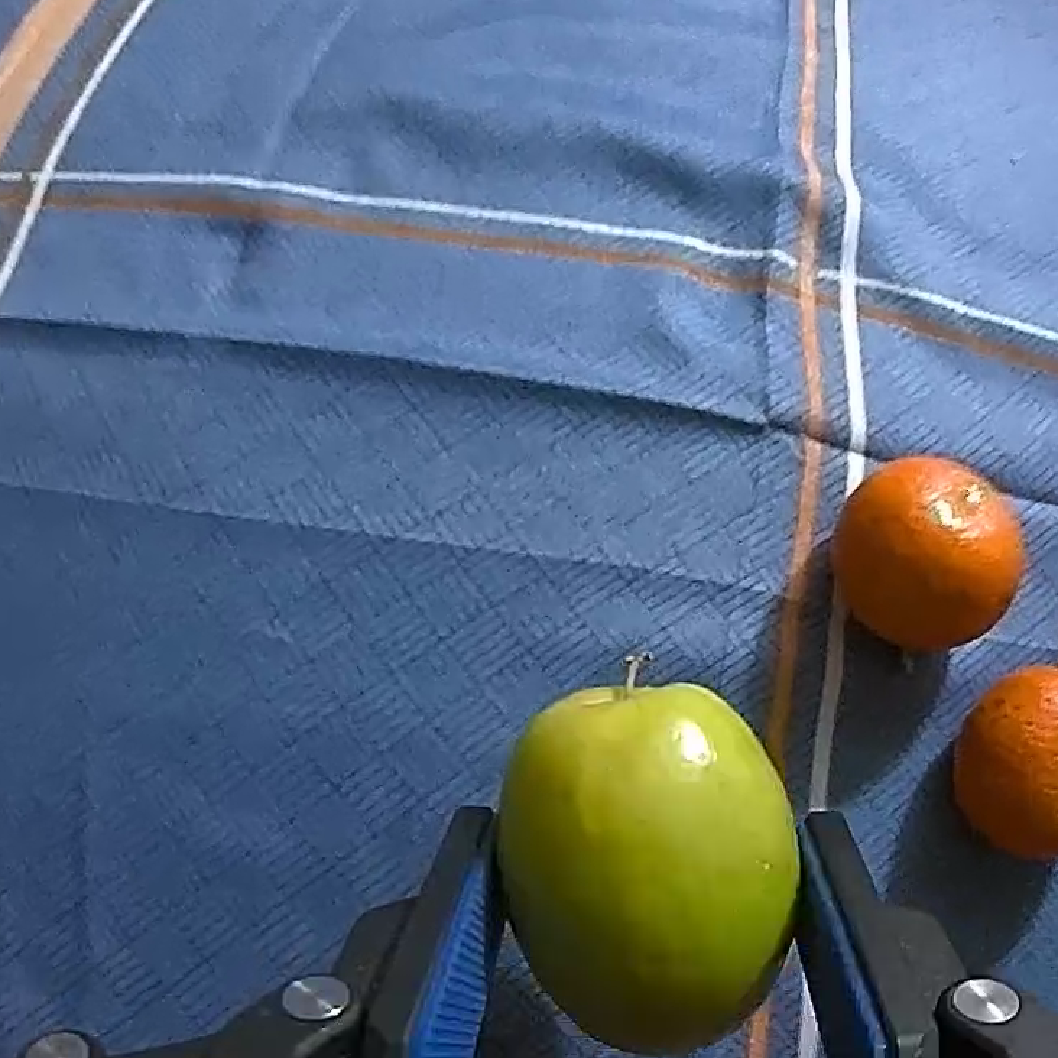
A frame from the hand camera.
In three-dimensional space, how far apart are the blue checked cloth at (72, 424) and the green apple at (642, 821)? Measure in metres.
Just about 0.147 metres.
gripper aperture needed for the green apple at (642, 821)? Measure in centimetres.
I'd say 3.7 centimetres.
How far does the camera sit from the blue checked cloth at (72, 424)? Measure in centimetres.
Depth: 15.7 centimetres.
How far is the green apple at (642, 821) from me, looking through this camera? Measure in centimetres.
Its depth is about 9.7 centimetres.
